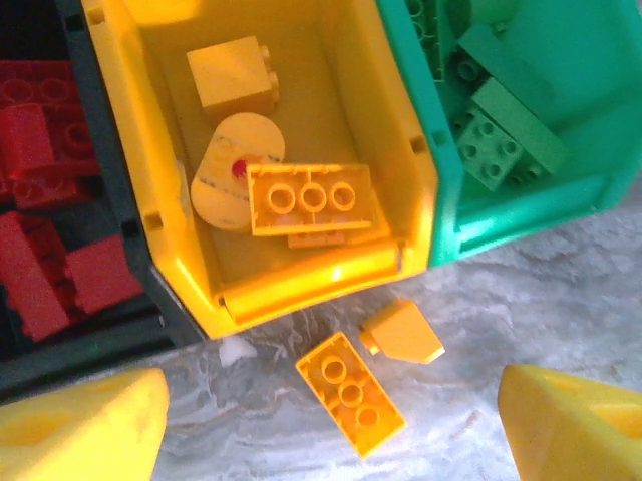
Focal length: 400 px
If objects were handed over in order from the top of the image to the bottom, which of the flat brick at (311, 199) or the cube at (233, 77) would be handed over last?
The flat brick
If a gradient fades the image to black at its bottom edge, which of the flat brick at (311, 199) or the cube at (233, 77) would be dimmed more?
The flat brick
